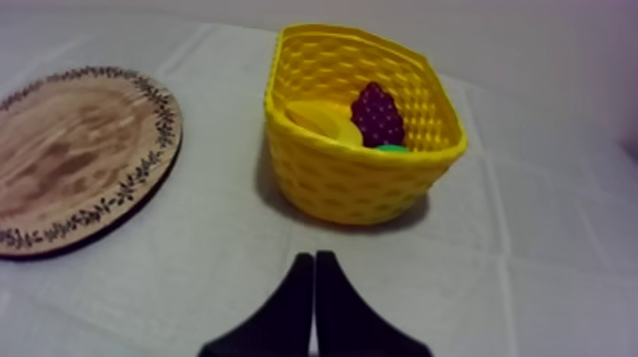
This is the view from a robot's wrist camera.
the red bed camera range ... red bed not found
